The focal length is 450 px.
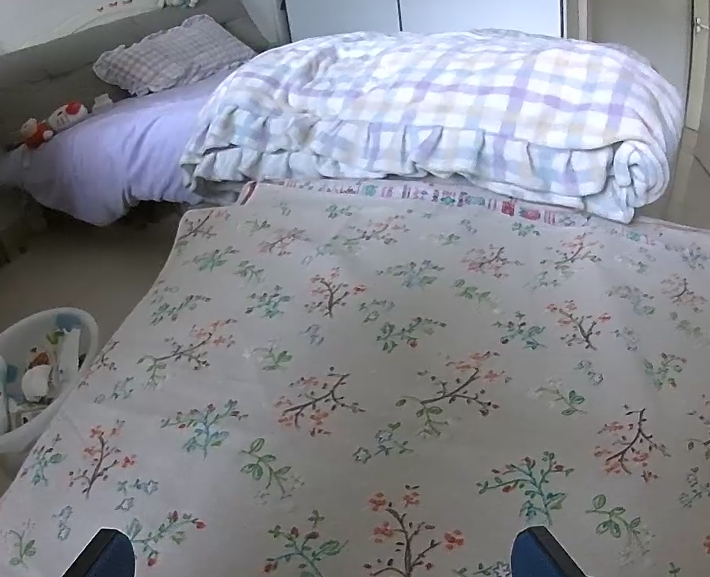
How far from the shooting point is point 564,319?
1.074 feet

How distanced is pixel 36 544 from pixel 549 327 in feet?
1.257

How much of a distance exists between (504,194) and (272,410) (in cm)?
35.0

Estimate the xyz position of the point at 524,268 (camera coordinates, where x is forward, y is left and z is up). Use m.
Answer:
(0.388, -0.151, 0.023)

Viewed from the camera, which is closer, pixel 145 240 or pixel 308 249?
pixel 308 249

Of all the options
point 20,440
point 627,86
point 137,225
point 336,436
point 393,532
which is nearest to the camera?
point 393,532

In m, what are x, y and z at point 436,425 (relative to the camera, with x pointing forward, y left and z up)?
(0.252, -0.048, -0.078)

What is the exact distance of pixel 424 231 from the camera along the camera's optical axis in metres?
0.448

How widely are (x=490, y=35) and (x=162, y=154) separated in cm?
64.4

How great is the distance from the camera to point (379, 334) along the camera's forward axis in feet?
1.058

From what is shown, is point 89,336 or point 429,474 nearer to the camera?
point 429,474

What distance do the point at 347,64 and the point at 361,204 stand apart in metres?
0.268

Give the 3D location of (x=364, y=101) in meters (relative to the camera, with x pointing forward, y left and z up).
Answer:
(0.537, -0.015, 0.238)

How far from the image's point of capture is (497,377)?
11.04 inches

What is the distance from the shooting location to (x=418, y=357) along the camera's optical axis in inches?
11.79

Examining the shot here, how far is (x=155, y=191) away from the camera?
35.46 inches

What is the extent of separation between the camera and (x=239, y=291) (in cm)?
38.5

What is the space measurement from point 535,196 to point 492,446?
0.318 m

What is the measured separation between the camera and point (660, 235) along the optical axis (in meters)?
0.444

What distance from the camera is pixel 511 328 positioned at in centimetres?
32.2

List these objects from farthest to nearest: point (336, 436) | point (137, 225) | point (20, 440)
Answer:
point (137, 225)
point (20, 440)
point (336, 436)

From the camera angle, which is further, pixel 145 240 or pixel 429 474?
pixel 145 240

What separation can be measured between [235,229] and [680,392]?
44.7 centimetres
